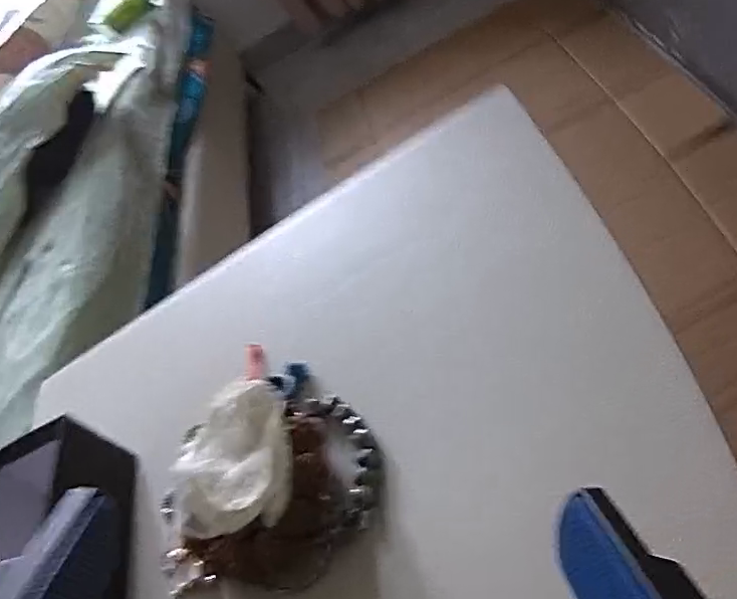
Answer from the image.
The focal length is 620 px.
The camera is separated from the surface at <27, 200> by 788 mm.
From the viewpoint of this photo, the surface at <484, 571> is 202 mm away.
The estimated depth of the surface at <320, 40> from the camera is 1685 mm.
